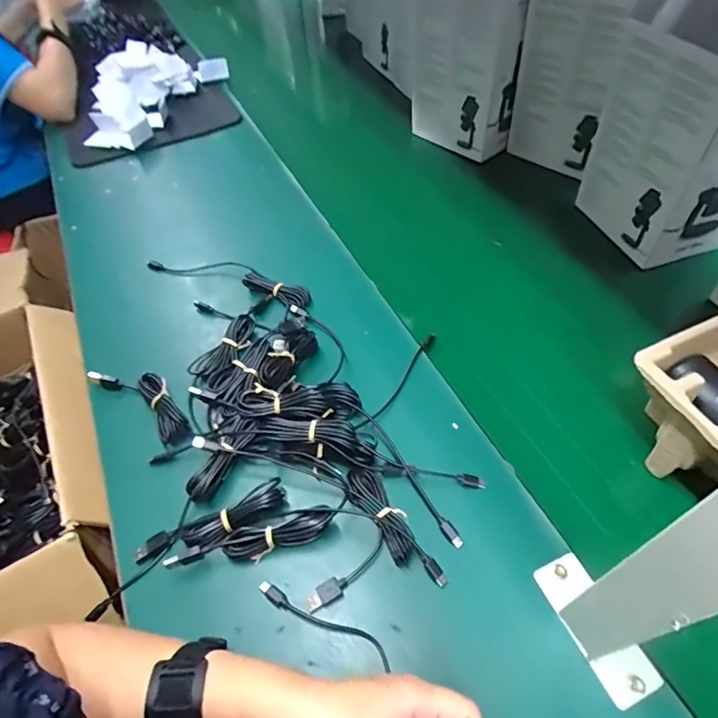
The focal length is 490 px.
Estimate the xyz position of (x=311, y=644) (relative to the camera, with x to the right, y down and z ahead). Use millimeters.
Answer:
(-37, 222, 382)

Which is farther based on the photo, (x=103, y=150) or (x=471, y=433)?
(x=103, y=150)

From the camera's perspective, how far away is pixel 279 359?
503 millimetres

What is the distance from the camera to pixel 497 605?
1.300ft

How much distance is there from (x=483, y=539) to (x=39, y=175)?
3.947ft

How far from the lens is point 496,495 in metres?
0.437

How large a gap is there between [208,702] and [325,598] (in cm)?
11.5

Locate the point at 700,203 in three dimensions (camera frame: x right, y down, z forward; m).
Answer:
(0.376, -0.171, 0.538)

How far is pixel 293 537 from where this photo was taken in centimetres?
41.5

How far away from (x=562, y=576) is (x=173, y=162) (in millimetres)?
820

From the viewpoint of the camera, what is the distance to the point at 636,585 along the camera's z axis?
264 millimetres

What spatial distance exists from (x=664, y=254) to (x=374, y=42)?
67.4cm

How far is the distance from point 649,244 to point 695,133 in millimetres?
130

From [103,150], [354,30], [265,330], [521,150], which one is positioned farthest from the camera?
[354,30]

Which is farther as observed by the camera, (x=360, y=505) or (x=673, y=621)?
(x=360, y=505)

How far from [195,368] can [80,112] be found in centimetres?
60.9

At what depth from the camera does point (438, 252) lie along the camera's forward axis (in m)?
0.668

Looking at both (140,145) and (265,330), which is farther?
(140,145)

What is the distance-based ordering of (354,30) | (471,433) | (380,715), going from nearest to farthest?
(380,715) → (471,433) → (354,30)

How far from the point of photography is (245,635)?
0.389 m

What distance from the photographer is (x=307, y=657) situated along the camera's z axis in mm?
378

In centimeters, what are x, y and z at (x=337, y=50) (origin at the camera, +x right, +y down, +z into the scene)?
(-5.3, -75.8, 120.4)

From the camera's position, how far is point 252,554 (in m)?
0.411
